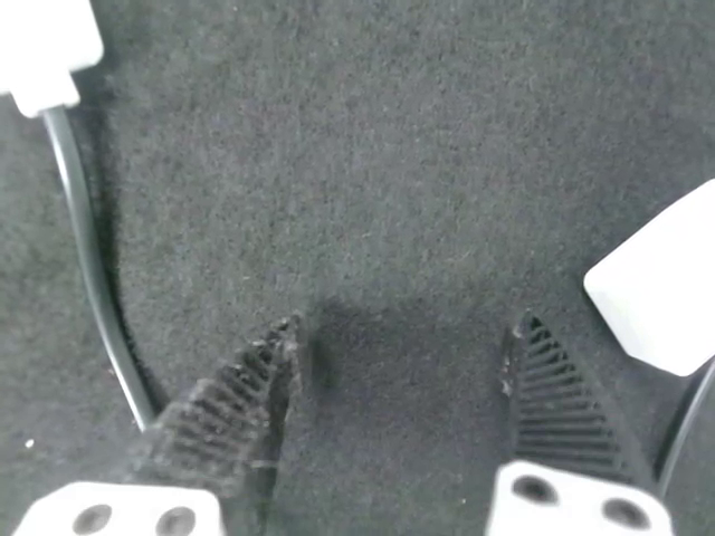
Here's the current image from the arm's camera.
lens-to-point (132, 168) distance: 12.1 cm
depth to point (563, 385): 10.0 cm
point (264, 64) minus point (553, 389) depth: 2.2 cm
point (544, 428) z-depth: 9.1 cm
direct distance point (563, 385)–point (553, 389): 0.2 cm
